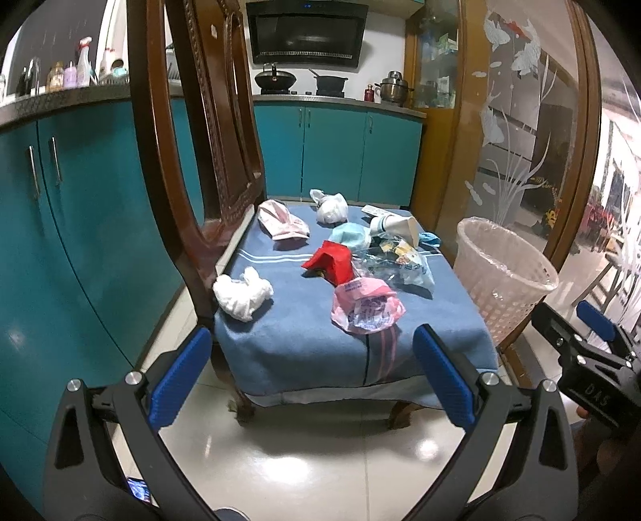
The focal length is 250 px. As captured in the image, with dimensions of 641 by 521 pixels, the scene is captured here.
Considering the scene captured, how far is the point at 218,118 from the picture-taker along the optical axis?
1.054 ft

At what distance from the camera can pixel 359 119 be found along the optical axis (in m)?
1.454

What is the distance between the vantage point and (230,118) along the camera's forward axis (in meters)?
0.371

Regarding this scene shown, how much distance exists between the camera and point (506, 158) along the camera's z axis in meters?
0.712

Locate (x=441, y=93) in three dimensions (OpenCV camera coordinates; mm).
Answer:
(888, -1121, 1224)

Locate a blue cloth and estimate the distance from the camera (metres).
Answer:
(289, 345), 0.286 metres

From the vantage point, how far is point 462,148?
3.444 feet

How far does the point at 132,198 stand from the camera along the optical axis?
55.7 cm

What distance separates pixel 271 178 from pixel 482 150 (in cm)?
137.8

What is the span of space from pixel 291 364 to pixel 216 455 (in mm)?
434

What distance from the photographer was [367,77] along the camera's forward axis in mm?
1659

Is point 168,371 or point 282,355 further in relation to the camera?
point 282,355

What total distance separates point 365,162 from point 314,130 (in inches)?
16.60

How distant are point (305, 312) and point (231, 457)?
1.540ft

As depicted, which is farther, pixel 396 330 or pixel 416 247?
pixel 416 247

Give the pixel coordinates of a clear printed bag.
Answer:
(397, 263)

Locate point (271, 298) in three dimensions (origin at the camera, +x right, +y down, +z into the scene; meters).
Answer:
(-0.056, 0.057, 0.341)

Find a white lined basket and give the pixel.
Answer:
[503, 277]

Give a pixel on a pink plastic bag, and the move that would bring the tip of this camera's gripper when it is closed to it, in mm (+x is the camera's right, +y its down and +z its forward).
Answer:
[367, 307], offset (67, 24, 154)

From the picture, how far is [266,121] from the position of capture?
1476 mm

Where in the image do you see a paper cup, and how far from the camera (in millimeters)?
(395, 227), 417 millimeters

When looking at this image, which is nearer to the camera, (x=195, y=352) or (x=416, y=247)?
(x=195, y=352)

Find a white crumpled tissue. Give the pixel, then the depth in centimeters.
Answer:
(242, 297), 28.0 centimeters
